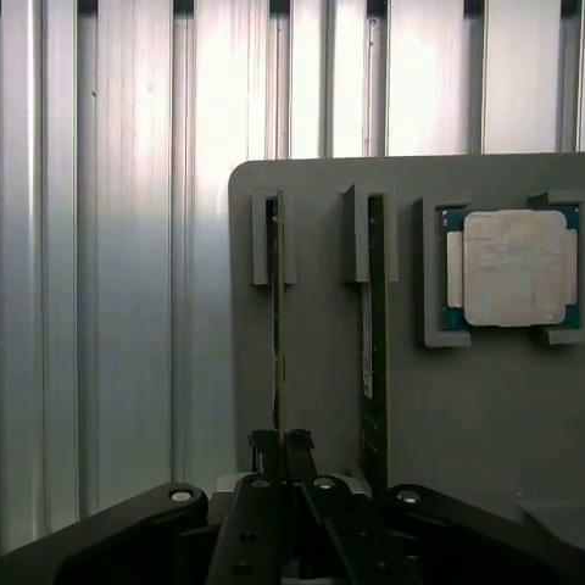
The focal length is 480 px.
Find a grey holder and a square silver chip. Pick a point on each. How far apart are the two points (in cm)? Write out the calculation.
Grey holder: at (467, 414), depth ~ 19.2 cm
Square silver chip: at (514, 268), depth ~ 17.7 cm
Offset across the image ~ 5.9 cm
Depth offset = 19.2 - 17.7 = 1.5 cm
Straight-line distance = sqrt(offset across the image**2 + depth offset**2) = sqrt(5.9**2 + 1.5**2) = 6.1 cm
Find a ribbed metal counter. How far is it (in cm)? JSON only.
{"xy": [40, 306], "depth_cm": 20.2}
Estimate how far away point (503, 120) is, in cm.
19.5
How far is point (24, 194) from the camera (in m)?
0.200
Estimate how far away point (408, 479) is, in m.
0.193
